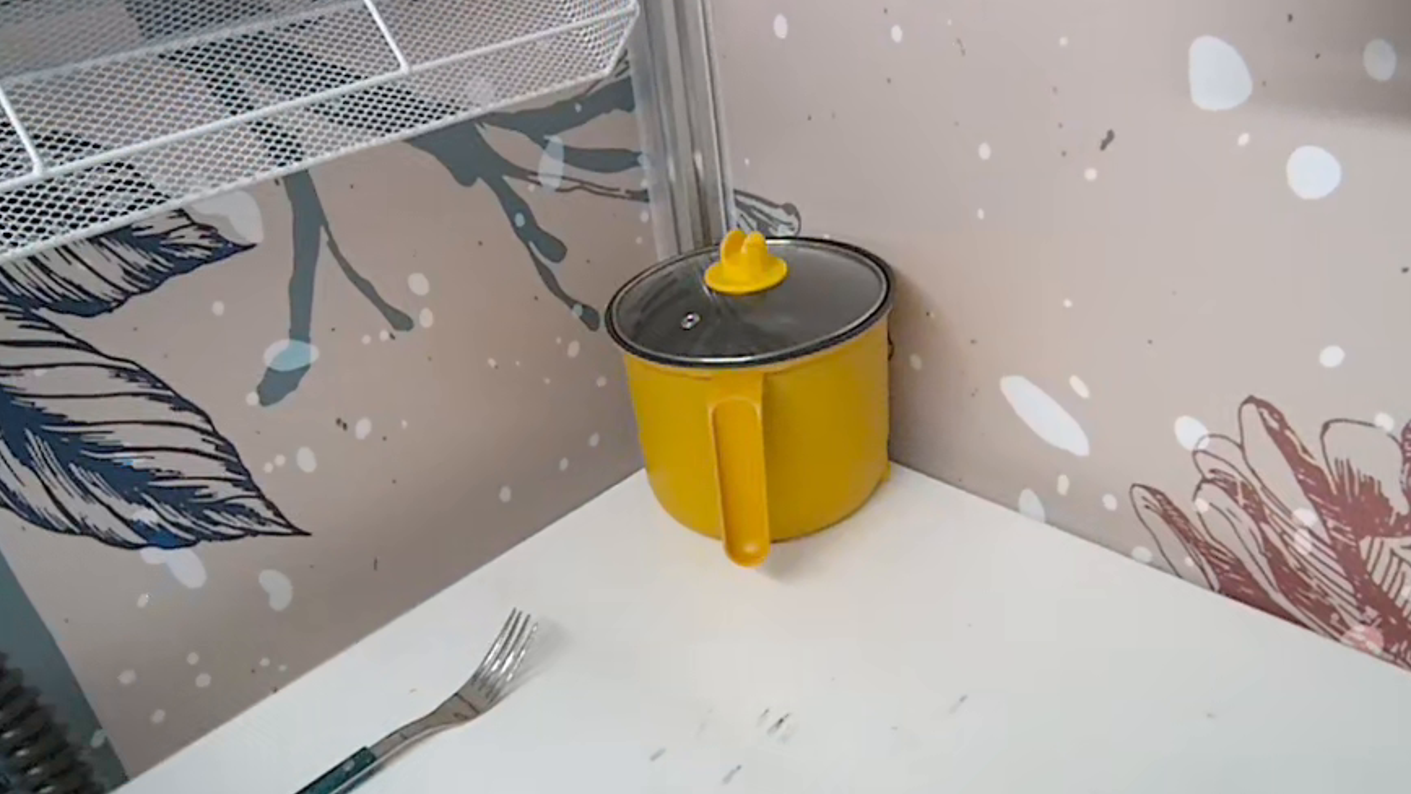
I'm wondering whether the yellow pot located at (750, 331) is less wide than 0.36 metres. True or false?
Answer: True
